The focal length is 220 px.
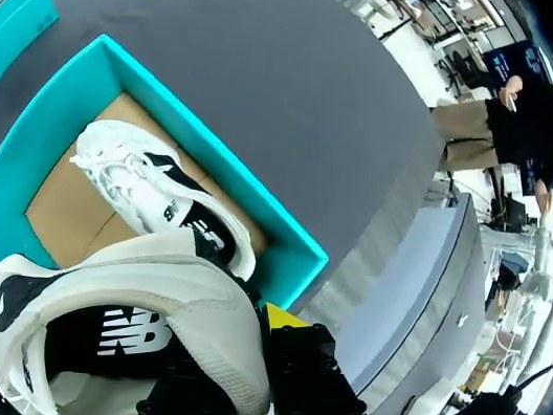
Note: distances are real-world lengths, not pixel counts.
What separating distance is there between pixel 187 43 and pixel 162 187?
0.301m

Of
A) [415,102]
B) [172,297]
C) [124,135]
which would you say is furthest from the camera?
[415,102]

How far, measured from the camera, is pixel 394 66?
1.631ft

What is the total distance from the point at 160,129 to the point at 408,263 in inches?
34.88

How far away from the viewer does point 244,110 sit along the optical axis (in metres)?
0.335

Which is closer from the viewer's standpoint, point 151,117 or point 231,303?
point 231,303

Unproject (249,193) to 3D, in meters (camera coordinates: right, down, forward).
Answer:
(-0.027, -0.014, 0.222)

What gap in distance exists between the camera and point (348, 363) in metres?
0.579

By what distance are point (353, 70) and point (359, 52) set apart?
9.0 centimetres

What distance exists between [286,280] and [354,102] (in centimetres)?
39.3

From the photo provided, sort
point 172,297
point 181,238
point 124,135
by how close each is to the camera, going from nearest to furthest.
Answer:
point 172,297
point 181,238
point 124,135

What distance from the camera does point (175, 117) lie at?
0.636 feet

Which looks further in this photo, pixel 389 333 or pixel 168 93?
pixel 389 333

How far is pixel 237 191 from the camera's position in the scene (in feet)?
0.849

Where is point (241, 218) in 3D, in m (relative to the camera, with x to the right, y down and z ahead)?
(-0.052, 0.016, 0.324)

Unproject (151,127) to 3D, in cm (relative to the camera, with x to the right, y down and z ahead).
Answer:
(-18.2, -12.3, 27.6)

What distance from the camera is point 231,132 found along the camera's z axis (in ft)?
1.073

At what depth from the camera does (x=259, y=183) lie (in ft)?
0.643

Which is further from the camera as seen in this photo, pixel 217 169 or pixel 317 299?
pixel 317 299

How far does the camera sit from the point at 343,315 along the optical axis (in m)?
0.406

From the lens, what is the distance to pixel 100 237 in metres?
0.247

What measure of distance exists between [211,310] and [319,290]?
0.350m

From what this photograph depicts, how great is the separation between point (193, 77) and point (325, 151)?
26.4cm
